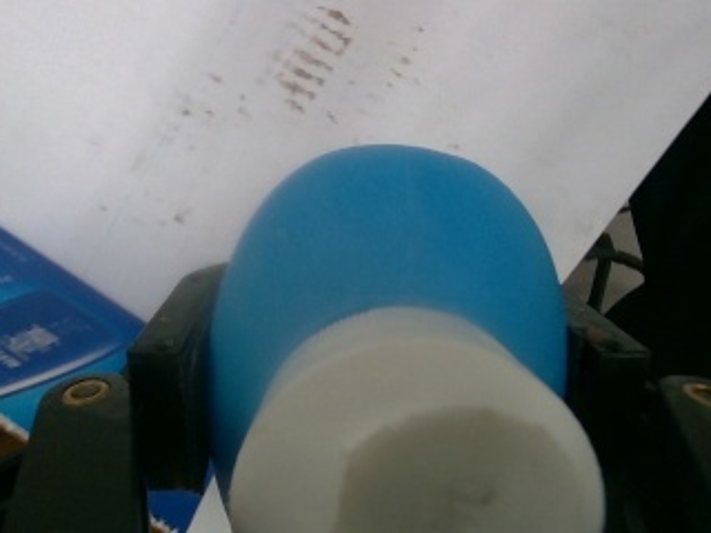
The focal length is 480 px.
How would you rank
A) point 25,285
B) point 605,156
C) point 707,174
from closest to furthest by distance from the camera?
point 25,285
point 605,156
point 707,174

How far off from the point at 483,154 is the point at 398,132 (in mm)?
61

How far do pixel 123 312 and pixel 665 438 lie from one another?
355 mm

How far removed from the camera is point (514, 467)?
0.053 meters

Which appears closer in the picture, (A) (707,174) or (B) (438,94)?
(B) (438,94)

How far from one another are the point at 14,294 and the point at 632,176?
41.8 centimetres

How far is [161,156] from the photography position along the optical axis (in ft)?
1.116

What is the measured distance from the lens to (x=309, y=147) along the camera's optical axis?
1.125ft

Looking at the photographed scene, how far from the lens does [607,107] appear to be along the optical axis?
0.346 metres

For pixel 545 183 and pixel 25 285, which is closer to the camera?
pixel 25 285

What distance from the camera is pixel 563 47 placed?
0.339m

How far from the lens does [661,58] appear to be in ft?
1.126

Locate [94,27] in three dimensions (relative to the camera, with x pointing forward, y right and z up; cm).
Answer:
(32.6, -18.5, 16.9)

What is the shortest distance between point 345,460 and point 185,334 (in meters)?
0.037

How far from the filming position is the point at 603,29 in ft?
1.111

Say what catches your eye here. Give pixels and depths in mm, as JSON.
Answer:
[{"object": "white cap", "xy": [416, 438], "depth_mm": 52}]

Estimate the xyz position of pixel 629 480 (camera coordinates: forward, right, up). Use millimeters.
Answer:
(75, 41, -32)

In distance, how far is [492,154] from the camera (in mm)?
348
